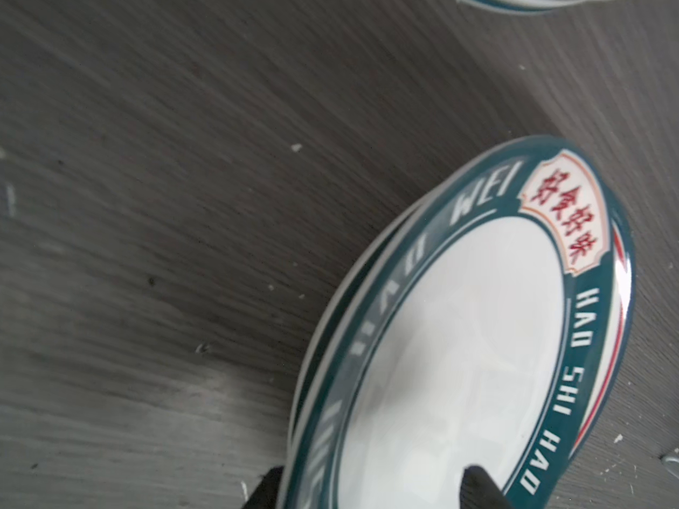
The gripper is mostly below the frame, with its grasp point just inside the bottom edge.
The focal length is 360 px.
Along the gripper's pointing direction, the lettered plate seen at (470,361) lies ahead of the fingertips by 55 mm.
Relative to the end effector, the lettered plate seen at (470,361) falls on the right.
